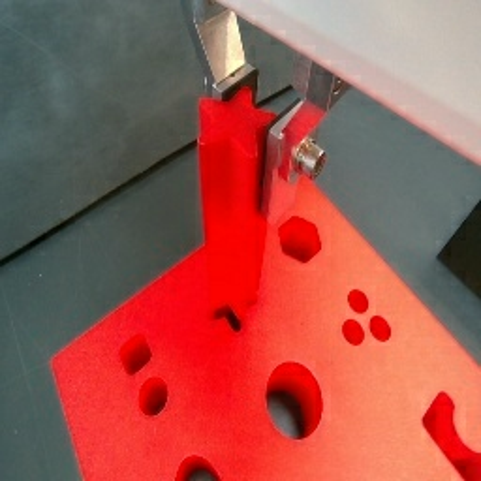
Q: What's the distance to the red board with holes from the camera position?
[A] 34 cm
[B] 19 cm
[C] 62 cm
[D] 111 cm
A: [B]
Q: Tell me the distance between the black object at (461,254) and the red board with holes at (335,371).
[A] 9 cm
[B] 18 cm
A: [B]
